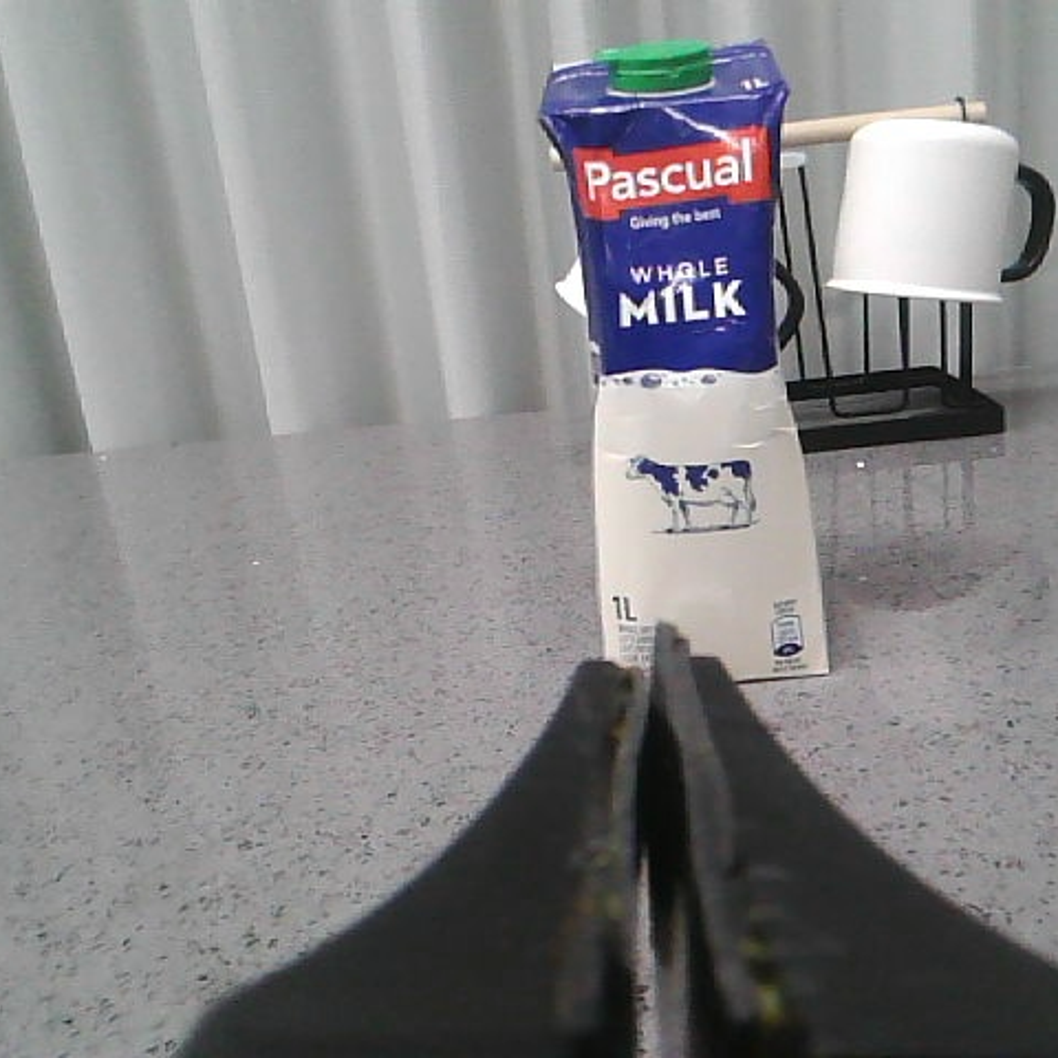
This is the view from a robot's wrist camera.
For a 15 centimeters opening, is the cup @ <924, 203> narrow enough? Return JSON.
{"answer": true}
